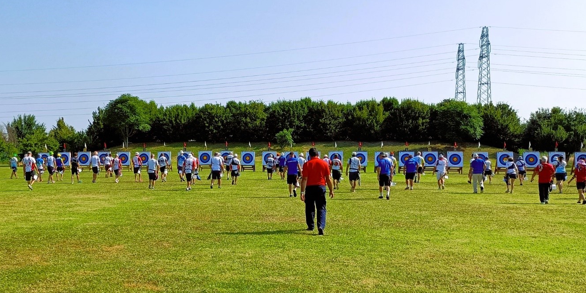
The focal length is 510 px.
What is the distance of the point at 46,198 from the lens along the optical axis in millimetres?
19626

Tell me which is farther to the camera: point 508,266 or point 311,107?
point 311,107

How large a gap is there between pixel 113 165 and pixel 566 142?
54.9 meters

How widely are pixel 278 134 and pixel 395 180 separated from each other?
3709cm

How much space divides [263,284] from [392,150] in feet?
209

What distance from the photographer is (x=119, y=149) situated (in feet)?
251

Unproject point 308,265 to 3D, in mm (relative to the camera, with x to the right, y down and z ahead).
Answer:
(251, 1948, 8322)

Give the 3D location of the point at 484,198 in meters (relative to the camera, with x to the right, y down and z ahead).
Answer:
(7.71, 2.09, 20.38)

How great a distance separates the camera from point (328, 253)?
9187mm

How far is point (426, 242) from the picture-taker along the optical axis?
10305mm

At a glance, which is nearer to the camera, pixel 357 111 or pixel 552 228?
pixel 552 228

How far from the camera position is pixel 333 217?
1393cm

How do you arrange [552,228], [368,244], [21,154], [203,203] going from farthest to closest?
1. [21,154]
2. [203,203]
3. [552,228]
4. [368,244]

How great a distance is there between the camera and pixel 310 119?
77.6 m

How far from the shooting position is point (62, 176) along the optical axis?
3450cm

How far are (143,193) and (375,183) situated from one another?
13.7 m

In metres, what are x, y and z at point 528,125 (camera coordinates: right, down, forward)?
(32.91, -2.92, 70.69)

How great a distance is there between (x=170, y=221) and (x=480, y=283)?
27.6ft

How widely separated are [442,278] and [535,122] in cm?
6958

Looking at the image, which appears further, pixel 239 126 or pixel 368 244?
pixel 239 126

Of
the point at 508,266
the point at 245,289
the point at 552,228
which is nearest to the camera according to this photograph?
the point at 245,289

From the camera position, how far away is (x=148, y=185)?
27.2m

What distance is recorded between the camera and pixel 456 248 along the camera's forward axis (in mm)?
9646
